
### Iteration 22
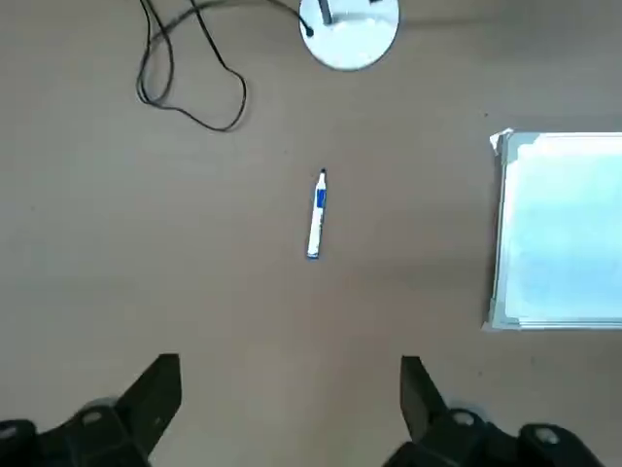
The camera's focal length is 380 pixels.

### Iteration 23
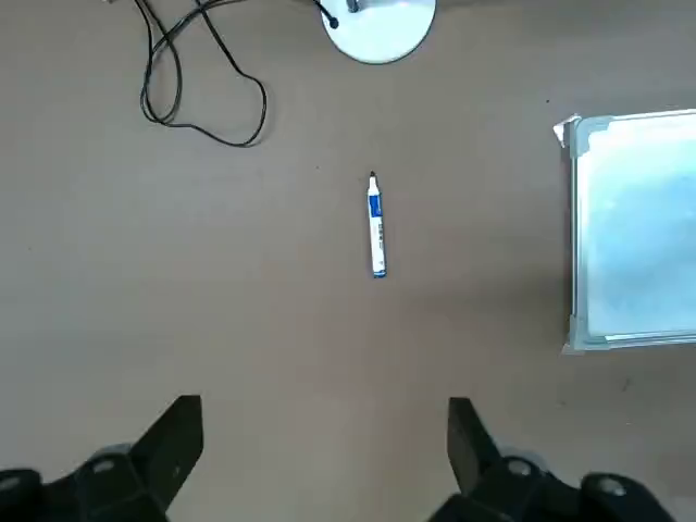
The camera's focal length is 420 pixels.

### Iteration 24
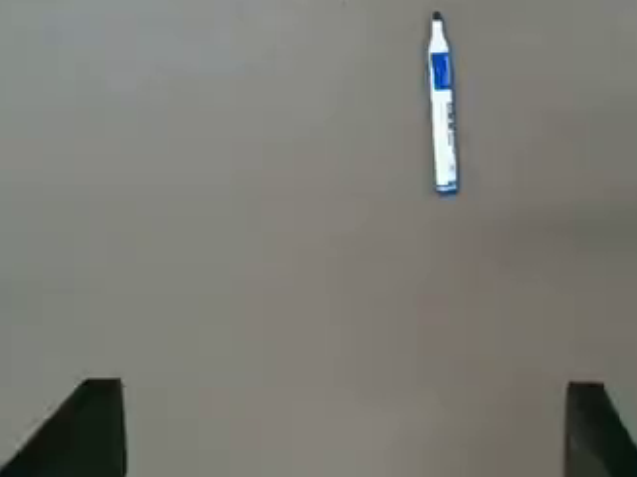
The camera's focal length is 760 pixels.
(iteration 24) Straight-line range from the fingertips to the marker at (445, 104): 42.0 centimeters.
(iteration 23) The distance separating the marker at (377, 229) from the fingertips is 40.3 centimeters.
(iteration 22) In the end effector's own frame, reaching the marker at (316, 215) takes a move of 0.7 centimeters to the right, 3.3 centimeters up and 42.7 centimeters forward.
